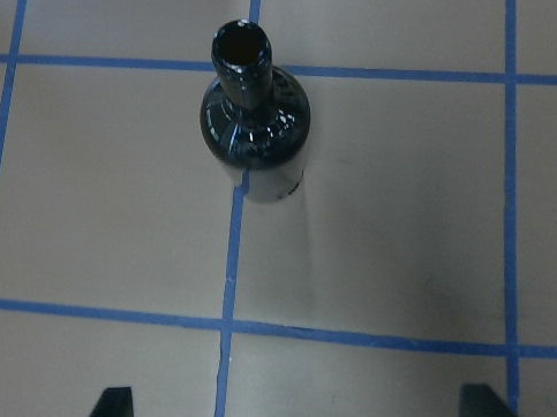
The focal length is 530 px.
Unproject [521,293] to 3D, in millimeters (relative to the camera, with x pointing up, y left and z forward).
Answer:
(-72, -207, 466)

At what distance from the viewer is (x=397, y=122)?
49.4 cm

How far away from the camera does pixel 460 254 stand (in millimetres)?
473

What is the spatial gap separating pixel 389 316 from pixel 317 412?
10.2cm

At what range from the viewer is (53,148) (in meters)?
0.504

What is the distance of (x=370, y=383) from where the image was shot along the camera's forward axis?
1.505 ft

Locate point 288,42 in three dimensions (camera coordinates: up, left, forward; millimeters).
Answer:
(160, -10, 511)

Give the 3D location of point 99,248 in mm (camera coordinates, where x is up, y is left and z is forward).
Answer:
(-37, 165, 486)

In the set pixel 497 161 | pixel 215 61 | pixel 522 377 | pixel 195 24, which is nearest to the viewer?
pixel 215 61

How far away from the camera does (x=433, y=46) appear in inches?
19.83

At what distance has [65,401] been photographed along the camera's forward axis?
1.527 ft

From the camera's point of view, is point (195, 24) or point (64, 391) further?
point (195, 24)

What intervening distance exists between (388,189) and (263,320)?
0.162 meters

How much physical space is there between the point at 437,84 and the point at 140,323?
1.140 feet

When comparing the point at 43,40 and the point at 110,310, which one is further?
the point at 43,40

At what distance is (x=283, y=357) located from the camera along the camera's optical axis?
0.465 m

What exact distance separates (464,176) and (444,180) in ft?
0.057

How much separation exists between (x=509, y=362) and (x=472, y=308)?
0.172ft

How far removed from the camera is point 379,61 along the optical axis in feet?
1.653

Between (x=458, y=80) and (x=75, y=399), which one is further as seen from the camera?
(x=458, y=80)

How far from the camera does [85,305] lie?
1.568 feet

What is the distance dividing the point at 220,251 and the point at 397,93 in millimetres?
218

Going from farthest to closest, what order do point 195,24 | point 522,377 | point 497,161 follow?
point 195,24 > point 497,161 > point 522,377
